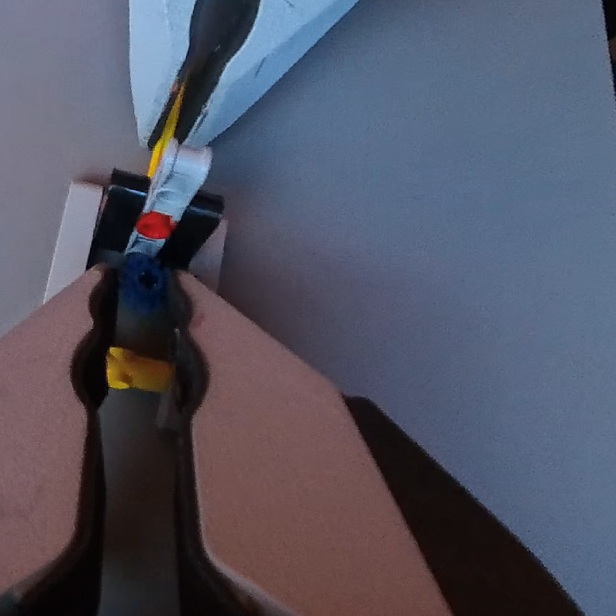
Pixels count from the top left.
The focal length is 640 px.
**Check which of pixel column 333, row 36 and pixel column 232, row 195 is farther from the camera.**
pixel column 333, row 36

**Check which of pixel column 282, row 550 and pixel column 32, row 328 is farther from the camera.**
pixel column 32, row 328

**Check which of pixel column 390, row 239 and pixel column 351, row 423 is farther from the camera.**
pixel column 390, row 239

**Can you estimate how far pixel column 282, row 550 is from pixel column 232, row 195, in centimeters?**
11.6

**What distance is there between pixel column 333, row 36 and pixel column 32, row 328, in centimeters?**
14.2

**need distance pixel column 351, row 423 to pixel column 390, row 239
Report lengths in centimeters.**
10.4

